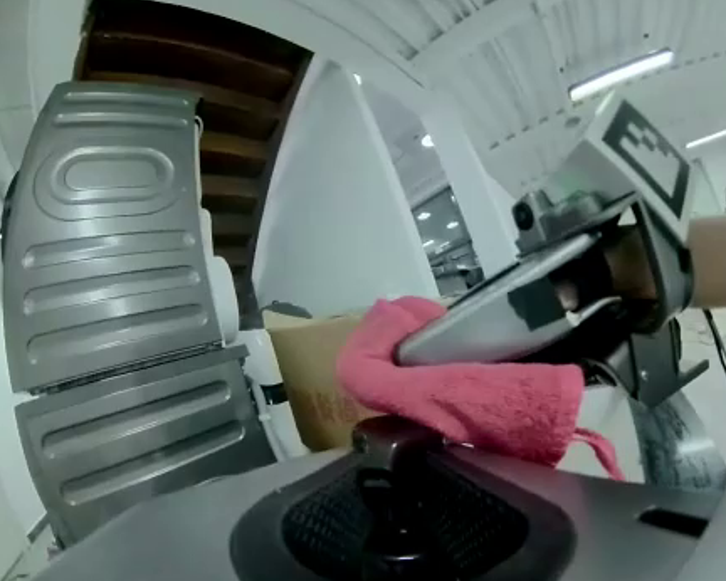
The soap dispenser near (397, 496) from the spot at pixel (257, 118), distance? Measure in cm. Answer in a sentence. As the crow flies, the soap dispenser near (397, 496) to the spot at pixel (257, 118) is 189 centimetres.
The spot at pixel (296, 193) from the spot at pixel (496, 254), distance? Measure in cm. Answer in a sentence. As the crow flies, the spot at pixel (296, 193) to the spot at pixel (496, 254) is 144 centimetres.
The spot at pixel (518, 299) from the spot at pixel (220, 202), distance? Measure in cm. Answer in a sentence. As the crow flies, the spot at pixel (518, 299) to the spot at pixel (220, 202) is 197 centimetres.
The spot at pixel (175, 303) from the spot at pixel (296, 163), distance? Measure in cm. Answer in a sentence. As the crow flies, the spot at pixel (175, 303) to the spot at pixel (296, 163) is 149 centimetres.
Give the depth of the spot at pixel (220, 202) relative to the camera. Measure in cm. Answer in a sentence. Seen from the camera, the spot at pixel (220, 202) lies at a depth of 164 centimetres.
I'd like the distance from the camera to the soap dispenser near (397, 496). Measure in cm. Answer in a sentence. The soap dispenser near (397, 496) lies at roughly 8 centimetres from the camera.
